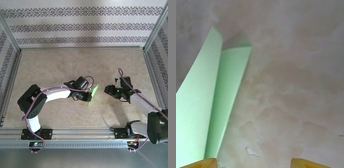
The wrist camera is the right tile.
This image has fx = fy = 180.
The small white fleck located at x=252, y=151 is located 3in from the end effector's fingertips.
